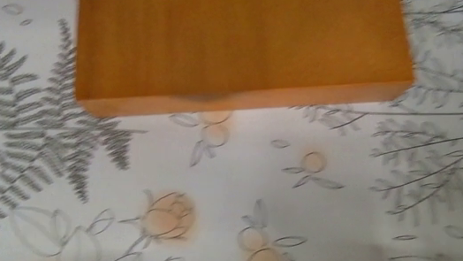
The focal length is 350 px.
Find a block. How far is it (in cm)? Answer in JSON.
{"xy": [240, 27], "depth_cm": 12.4}
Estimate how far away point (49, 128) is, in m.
0.137
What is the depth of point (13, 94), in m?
0.140
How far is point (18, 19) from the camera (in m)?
0.147
